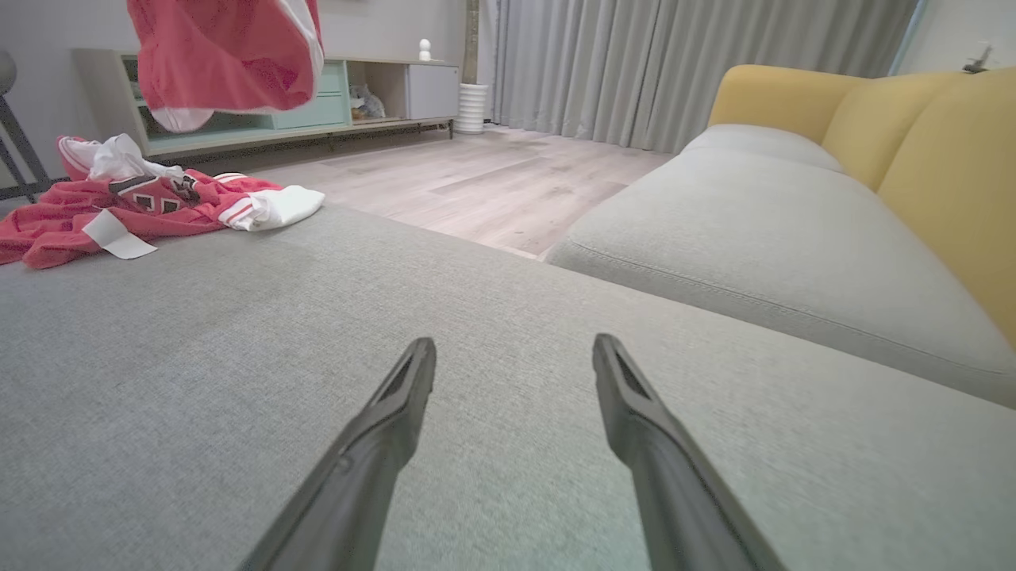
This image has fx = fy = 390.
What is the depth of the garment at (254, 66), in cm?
29.9
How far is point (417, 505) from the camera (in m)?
0.152
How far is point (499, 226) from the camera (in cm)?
150.8
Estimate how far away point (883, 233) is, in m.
0.623
